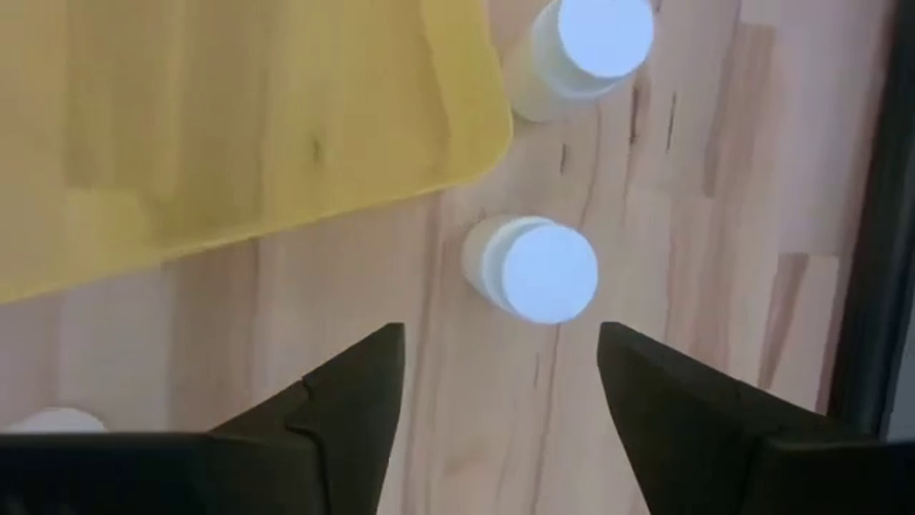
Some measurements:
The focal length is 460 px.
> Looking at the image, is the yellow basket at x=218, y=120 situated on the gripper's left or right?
That's left.
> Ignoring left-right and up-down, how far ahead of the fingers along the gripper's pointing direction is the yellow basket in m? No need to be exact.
Still 0.11 m.
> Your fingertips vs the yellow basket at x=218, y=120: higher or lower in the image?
In the image, the fingertips appear lower than the yellow basket at x=218, y=120.
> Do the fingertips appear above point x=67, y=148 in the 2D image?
No.
